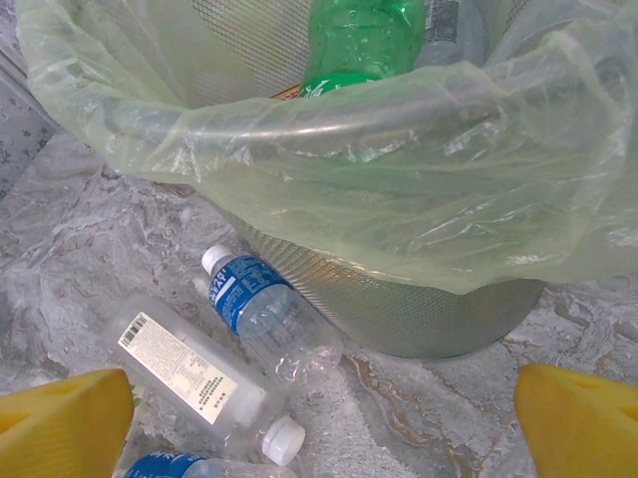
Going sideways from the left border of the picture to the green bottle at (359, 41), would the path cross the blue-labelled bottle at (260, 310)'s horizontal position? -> Yes
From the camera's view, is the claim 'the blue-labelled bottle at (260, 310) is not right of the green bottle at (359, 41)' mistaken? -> No
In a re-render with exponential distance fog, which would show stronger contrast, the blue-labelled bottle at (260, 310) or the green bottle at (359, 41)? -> The green bottle
